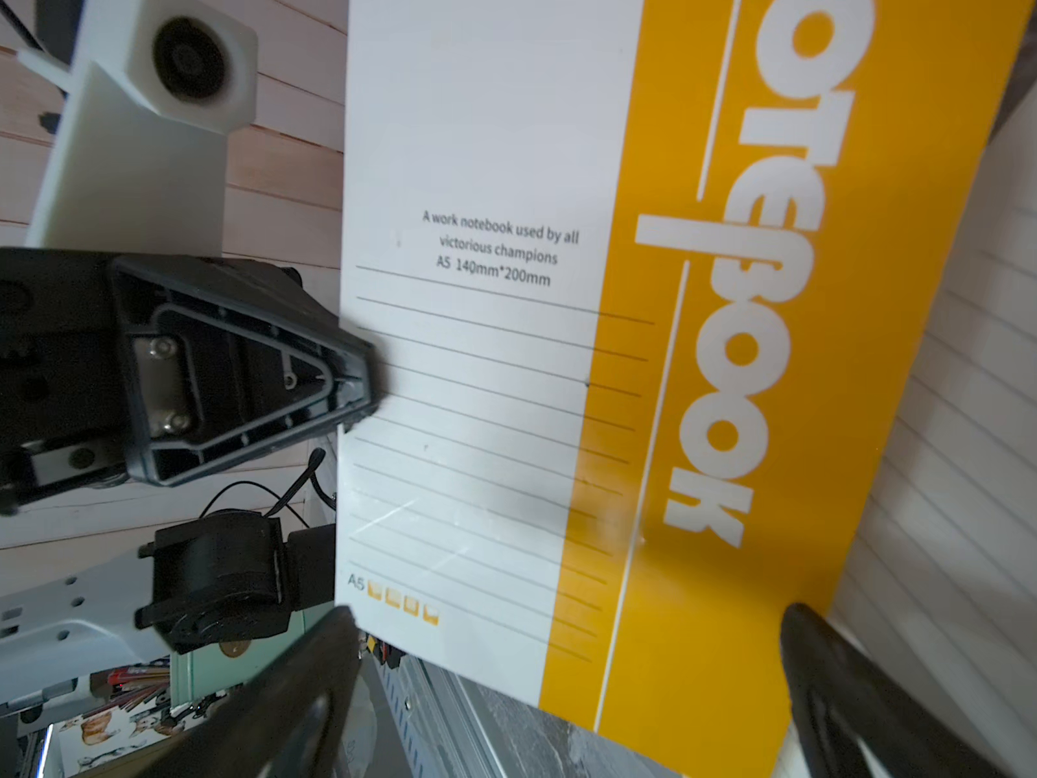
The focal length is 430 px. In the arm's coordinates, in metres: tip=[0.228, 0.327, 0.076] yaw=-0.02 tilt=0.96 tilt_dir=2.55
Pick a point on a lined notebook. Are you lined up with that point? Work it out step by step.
Lined notebook: pixel (1026, 595)
Going straight down, the gripper lands at: (640, 600)
Error right in the picture ≈ 0.064 m
Error up in the picture ≈ 0.011 m
Picture right, in the arm's axes = (cos(yaw), sin(yaw)) = (cos(-0.02), sin(-0.02)) = (1.000, -0.020)
Picture up, in the arm's axes = (-sin(yaw), cos(yaw)) = (0.020, 1.000)
Move = error right * picture right + error up * picture up = 0.064 * (1.000, -0.020) + 0.011 * (0.020, 1.000) = (0.064, 0.010) m
Target = tip + move = (0.228, 0.327) + (0.064, 0.010) = (0.292, 0.337) m
Distance to move = sqrt(0.064^2 + 0.010^2) = 0.065 m
Lined up (within 0.02 m)? 0.065 >= 0.02, so no
